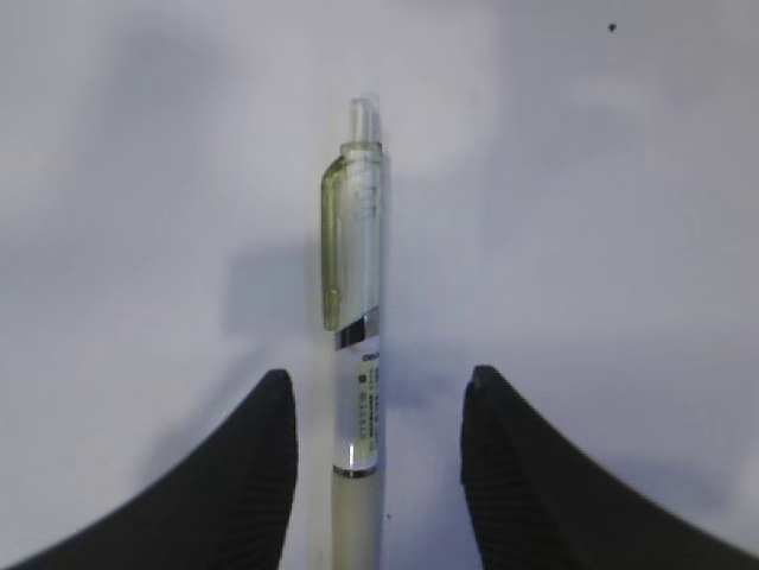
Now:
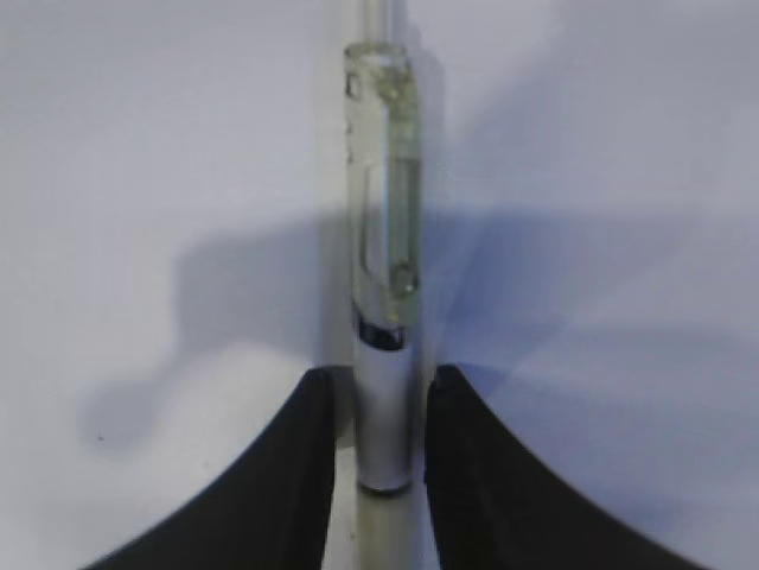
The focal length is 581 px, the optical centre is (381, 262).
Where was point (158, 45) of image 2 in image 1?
[151, 267]
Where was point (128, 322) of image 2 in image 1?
[120, 473]
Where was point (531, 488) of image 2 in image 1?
on the gripper
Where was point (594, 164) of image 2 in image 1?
[459, 330]
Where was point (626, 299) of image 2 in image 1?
hidden
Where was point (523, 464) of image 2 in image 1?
on the gripper
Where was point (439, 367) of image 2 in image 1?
on the gripper
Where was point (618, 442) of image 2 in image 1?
hidden
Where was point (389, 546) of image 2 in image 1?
out of view
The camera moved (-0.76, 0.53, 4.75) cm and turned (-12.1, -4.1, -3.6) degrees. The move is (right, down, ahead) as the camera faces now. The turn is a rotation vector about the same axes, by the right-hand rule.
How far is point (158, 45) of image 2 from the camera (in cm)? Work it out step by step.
Same point in image 1: (151, 267)
Lens distortion: small
Without the rotation = (151, 267) rotated by (12.1, 4.1, 3.6) degrees = (197, 131)
Disparity in y = 131 − 45 = 86 px
Pixels from centre = 131 − 262 = -131 px
Depth = (focal length × move down − pixels from centre × move ahead) / disparity = (581 × 0.53 − (-131) × 4.75) / 86 = (307.93 − (-622.25)) / 86 = 930.18 / 86 = 10.8 cm
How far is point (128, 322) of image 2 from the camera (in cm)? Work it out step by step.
Same point in image 1: (120, 473)
Lens distortion: small
Without the rotation = (120, 473) rotated by (12.1, 4.1, 3.6) degrees = (172, 324)
Disparity in x = 172 − 128 = 44 px
Pixels from centre = 172 − 381 = -209 px
Depth = (focal length × move right − pixels from centre × move ahead) / disparity = (581 × (-0.76) − (-209) × 4.75) / 44 = (-441.56 − (-992.75)) / 44 = 551.19 / 44 = 12.5 cm
